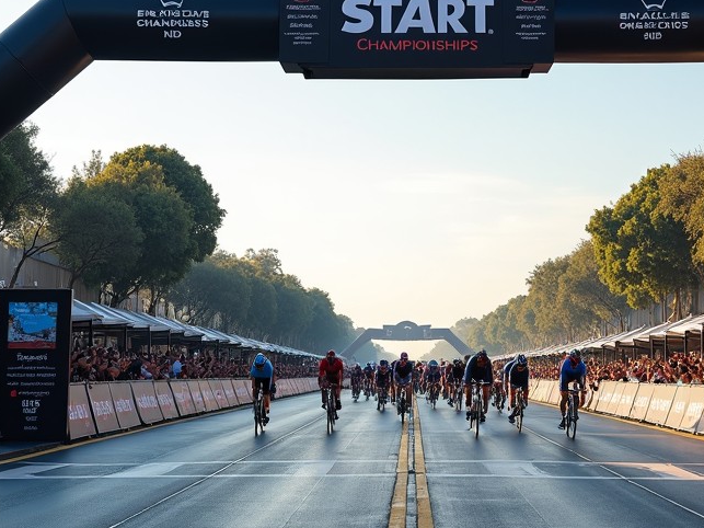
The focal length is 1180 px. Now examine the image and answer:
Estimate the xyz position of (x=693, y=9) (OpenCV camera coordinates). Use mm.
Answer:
(5337, -3975, 18023)

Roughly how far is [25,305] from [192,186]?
56182mm

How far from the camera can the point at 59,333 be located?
69.1 ft

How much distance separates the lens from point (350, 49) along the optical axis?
18518 mm

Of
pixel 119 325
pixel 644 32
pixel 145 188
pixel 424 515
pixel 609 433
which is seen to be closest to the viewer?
pixel 424 515

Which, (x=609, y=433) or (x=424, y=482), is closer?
(x=424, y=482)

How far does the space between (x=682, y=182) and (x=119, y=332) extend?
1151 inches

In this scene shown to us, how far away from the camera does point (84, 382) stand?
23909 mm

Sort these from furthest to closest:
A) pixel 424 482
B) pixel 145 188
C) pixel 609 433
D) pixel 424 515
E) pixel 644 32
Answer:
1. pixel 145 188
2. pixel 609 433
3. pixel 644 32
4. pixel 424 482
5. pixel 424 515

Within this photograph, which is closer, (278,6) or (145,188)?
(278,6)

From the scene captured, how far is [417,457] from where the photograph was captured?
1824cm

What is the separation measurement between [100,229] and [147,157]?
18397mm

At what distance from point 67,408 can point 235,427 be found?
24.5 ft

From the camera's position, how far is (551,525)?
411 inches

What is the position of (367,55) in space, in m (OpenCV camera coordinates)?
(0.24, -3.29, 18.46)

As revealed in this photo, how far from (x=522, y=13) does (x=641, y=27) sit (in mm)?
1850

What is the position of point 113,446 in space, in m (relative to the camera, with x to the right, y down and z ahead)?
(-4.18, 3.19, 21.15)

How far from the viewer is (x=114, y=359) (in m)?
32.1

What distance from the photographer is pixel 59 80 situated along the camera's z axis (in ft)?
63.4

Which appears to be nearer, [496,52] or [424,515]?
[424,515]

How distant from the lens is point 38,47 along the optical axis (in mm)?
18597

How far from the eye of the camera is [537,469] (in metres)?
16.2

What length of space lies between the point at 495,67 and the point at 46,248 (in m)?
45.4
